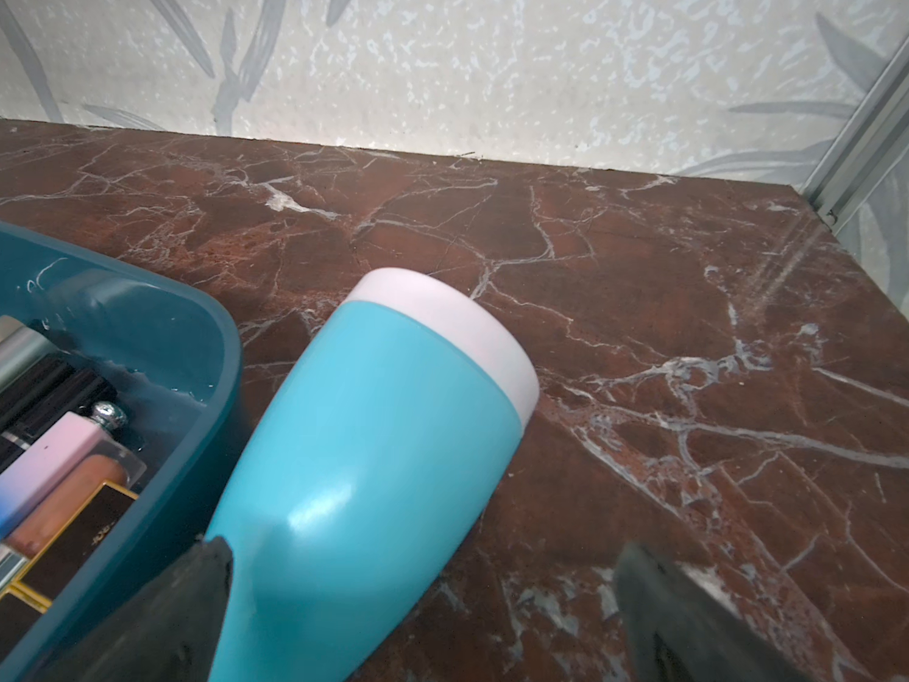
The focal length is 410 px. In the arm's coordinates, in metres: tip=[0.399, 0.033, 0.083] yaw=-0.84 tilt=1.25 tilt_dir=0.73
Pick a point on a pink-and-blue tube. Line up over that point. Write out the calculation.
Pink-and-blue tube: at (7, 490)
Where the gripper would land: (421, 604)
Offset right in the image ~ -0.161 m
Offset up in the image ~ 0.038 m
Image right, in the arm's axes = (cos(yaw), sin(yaw)) = (cos(-0.84), sin(-0.84)) = (0.667, -0.745)
Image up, in the arm's axes = (-sin(yaw), cos(yaw)) = (0.745, 0.667)
Move = offset right * image right + offset up * image up = -0.161 * (0.667, -0.745) + 0.038 * (0.745, 0.667) = (-0.079, 0.145) m
Goal = tip + move = (0.399, 0.033) + (-0.079, 0.145) = (0.320, 0.178) m
Length of the move = sqrt((-0.079)**2 + 0.145**2) = 0.165 m
Lined up already (within 0.02 m)? 0.165 >= 0.02, so no
